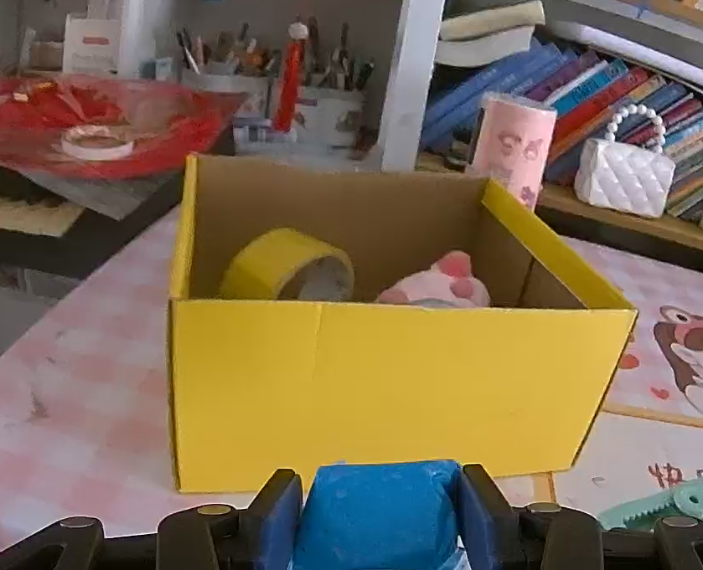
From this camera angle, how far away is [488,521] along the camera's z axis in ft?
0.330

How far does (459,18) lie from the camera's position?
73.4cm

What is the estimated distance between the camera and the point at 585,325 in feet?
0.999

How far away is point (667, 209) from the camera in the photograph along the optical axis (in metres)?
0.793

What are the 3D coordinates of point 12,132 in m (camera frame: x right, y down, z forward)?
(-0.393, -0.182, 0.636)

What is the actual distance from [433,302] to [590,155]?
1.488ft

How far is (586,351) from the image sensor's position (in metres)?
0.315

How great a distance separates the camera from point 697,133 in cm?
75.0

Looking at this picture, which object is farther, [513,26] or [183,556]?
[513,26]

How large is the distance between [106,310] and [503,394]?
11.93 inches

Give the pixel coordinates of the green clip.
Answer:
[676, 505]

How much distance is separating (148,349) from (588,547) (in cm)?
37.9

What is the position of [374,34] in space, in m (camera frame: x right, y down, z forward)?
(0.034, -0.400, 0.943)

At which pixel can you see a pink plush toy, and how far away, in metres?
[439, 285], 0.409 metres

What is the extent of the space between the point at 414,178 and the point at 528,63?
40.2 cm

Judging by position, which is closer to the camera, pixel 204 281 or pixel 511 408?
pixel 511 408

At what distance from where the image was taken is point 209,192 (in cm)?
44.9

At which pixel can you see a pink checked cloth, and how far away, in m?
(48, 415), 0.342 m

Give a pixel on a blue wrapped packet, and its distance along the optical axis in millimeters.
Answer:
[374, 520], 123 millimeters

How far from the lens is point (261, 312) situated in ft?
0.869

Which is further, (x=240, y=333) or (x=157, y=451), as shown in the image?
(x=157, y=451)

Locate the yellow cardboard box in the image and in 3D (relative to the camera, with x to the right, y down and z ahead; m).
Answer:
[383, 390], at (0.015, 0.051, 0.298)
